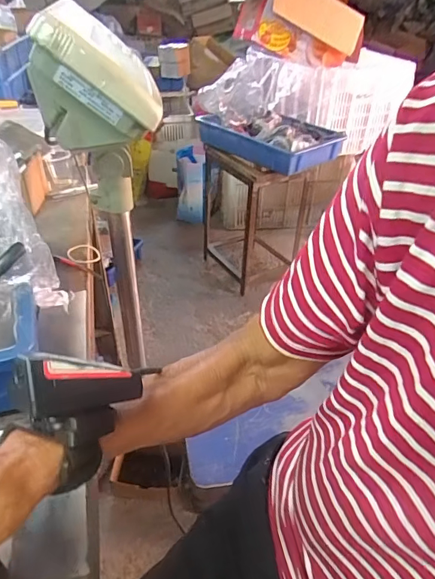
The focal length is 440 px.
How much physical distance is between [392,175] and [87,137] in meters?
0.434

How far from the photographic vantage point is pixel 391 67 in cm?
166.0

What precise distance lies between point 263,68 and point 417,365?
1.891 m

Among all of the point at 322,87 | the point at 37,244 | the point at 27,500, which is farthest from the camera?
the point at 322,87

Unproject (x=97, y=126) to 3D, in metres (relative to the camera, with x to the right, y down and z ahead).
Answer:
(-0.145, -0.193, 0.546)

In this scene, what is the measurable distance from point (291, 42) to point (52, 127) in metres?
1.442

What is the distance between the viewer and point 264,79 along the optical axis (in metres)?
1.877

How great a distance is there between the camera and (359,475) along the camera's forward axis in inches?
10.14

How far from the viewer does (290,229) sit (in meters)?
2.086

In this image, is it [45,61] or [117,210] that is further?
[117,210]

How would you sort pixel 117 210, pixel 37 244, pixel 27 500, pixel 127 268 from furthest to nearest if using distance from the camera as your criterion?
pixel 127 268, pixel 117 210, pixel 37 244, pixel 27 500

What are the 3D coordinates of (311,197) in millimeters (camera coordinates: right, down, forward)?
(404, -386, 1946)

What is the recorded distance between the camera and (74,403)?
227 mm

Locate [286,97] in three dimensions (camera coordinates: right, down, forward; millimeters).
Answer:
(255, -700, 1703)

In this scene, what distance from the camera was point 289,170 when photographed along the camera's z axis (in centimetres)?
134.6

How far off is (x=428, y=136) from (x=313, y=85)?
154.1 centimetres

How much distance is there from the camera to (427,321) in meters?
0.221

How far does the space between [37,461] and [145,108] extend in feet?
1.383

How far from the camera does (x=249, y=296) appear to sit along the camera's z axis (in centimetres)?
159.7

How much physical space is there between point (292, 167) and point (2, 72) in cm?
82.6

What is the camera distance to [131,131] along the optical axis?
0.546 meters

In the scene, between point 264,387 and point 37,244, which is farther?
point 37,244

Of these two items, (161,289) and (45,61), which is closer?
(45,61)
